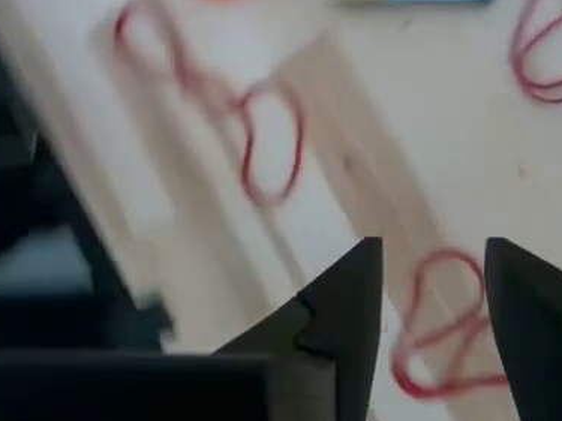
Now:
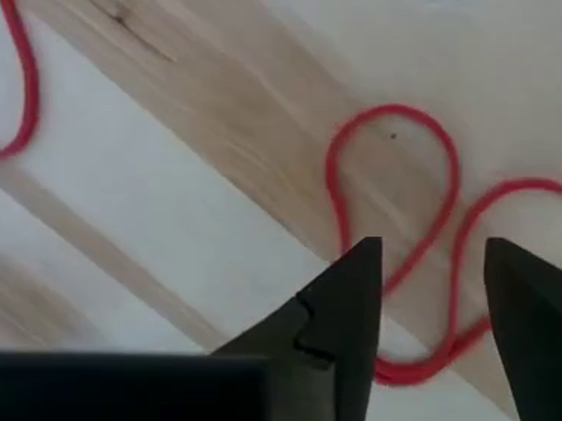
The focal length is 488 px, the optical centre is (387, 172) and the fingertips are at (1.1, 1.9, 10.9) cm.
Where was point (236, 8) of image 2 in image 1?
[402, 179]
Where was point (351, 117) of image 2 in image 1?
[439, 251]
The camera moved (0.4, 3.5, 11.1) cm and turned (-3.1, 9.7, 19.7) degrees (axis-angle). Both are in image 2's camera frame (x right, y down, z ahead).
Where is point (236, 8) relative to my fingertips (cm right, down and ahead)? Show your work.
Same point in image 1: (402, 179)
Lens distortion: small
Corrected for the turn = (402, 179) rotated by (3.1, -9.7, -19.7) degrees = (318, 162)
Parallax in y = 162 - 8 = 154 px
Pixels from centre = 162 - 172 = -10 px
Depth = (focal length × move down - pixels from centre × move ahead) / parallax = (488 × 3.5 - (-10) × 11.1) / 154 = (1708 - (-111)) / 154 = 1819 / 154 = 11.8 cm
Right of the camera = (x - centre x) × depth / focal length = (236 - 387) × 11.8 / 488 = -3.7 cm
Down from the camera = (y - centre y) × depth / focal length = (8 - 172) × 11.8 / 488 = -4.0 cm
From the fingertips = (right, down, depth) - fingertips = (-3.7, -4.0, 11.8) - (1.1, 1.9, 10.9) = (-4.8, -5.9, 0.9) cm
Would the fingertips close on that exact spot? no
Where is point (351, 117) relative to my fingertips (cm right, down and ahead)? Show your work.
Same point in image 1: (439, 251)
Lens distortion: small
Corrected for the turn = (439, 251) rotated by (3.1, -9.7, -19.7) degrees = (376, 216)
Parallax in y = 216 - 117 = 99 px
Pixels from centre = 216 - 172 = 44 px
Depth = (focal length × move down - pixels from centre × move ahead) / parallax = (488 × 3.5 - 44 × 11.1) / 99 = (1708 - 488.4) / 99 = 1219.6 / 99 = 12.3 cm
Right of the camera = (x - centre x) × depth / focal length = (351 - 387) × 12.3 / 488 = -0.9 cm
Down from the camera = (y - centre y) × depth / focal length = (117 - 172) × 12.3 / 488 = -1.4 cm
From the fingertips = (right, down, depth) - fingertips = (-0.9, -1.4, 12.3) - (1.1, 1.9, 10.9) = (-2.0, -3.3, 1.4) cm
Would the fingertips close on that exact spot? no
